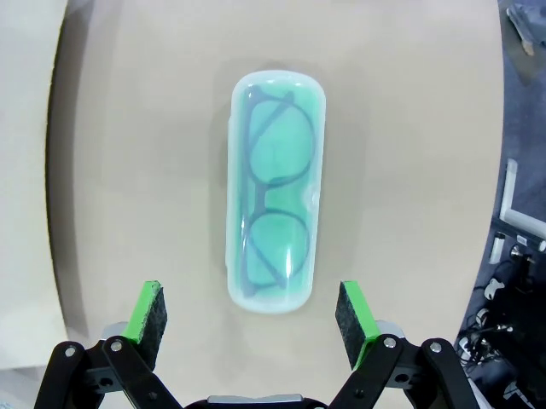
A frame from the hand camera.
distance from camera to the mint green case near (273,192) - 20 centimetres
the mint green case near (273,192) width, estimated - 7 centimetres
